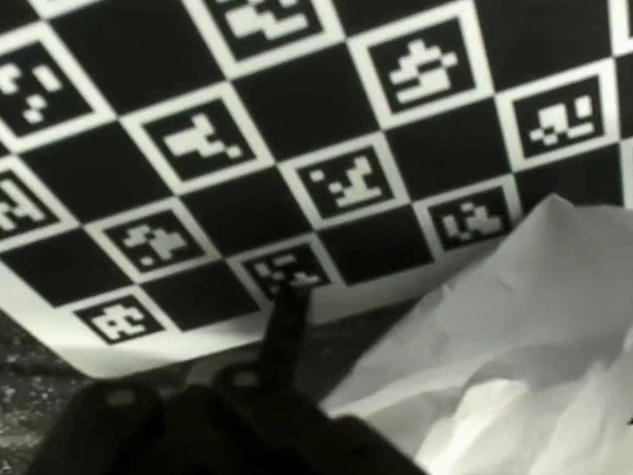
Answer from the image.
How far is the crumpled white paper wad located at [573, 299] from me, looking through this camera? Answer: 140mm
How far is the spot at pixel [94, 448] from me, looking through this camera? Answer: 101mm
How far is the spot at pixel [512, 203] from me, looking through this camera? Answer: 142mm
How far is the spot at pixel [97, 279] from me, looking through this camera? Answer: 153mm
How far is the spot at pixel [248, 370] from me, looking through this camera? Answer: 120mm
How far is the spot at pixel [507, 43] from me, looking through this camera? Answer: 112mm
